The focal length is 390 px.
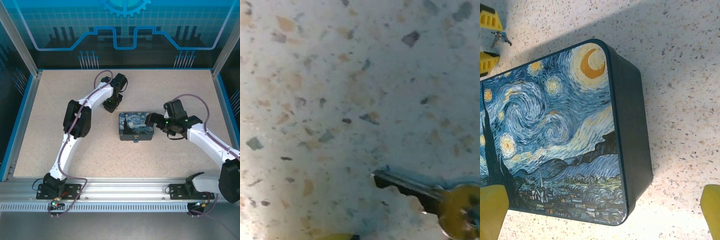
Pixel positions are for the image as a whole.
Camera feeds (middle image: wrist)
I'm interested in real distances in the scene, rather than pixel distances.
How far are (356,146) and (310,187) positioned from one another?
14mm

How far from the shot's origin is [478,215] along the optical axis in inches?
3.52

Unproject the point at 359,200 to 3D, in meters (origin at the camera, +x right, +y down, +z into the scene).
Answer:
(0.000, 0.018, 0.091)

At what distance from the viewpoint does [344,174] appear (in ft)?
0.293

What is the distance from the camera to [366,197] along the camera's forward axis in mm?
91

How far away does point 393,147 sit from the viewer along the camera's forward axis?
8.6cm

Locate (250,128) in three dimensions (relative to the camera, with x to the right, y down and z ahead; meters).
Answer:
(-0.023, 0.002, 0.087)

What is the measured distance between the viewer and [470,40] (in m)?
0.078

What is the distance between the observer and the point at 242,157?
89mm

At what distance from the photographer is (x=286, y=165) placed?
0.292ft

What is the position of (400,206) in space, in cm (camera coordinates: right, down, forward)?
(1.0, 2.0, 9.1)

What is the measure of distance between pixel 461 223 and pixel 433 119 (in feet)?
0.087

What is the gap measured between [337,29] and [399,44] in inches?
0.50

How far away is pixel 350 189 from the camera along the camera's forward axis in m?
0.090

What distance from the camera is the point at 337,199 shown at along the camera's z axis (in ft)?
0.300

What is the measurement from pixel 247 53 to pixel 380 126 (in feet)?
0.100

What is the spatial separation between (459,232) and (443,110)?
0.030 metres
